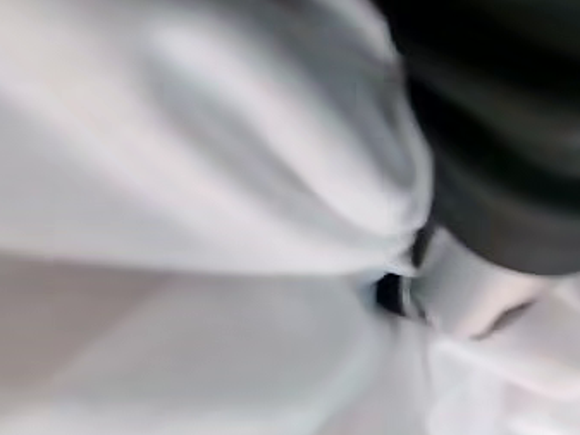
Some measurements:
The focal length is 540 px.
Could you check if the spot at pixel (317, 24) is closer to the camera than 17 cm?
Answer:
Yes.
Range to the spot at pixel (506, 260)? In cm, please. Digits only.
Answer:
7.8
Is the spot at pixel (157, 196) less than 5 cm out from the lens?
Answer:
No.
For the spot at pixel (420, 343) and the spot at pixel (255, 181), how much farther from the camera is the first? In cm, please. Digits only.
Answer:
4.1
